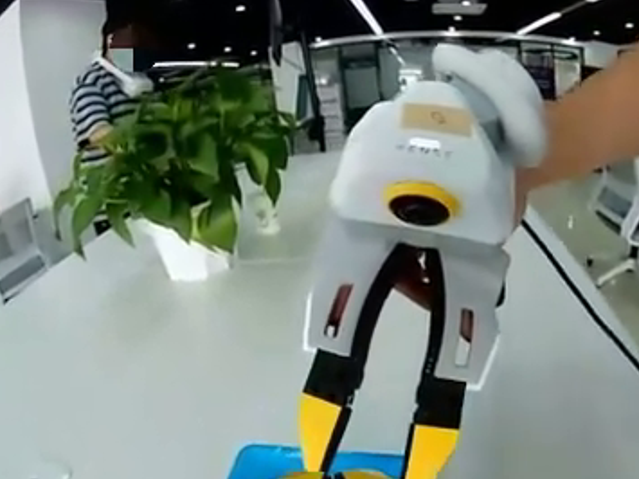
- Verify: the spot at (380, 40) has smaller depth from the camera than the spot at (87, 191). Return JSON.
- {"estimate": false}
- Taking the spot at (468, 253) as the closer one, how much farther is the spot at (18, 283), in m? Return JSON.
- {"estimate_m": 1.583}
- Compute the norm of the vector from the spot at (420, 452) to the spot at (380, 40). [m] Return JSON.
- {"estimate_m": 6.256}
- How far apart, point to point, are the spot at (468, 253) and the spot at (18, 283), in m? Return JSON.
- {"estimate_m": 2.458}
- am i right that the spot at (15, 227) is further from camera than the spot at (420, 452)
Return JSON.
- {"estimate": true}
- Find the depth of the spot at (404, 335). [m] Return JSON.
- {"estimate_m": 0.399}
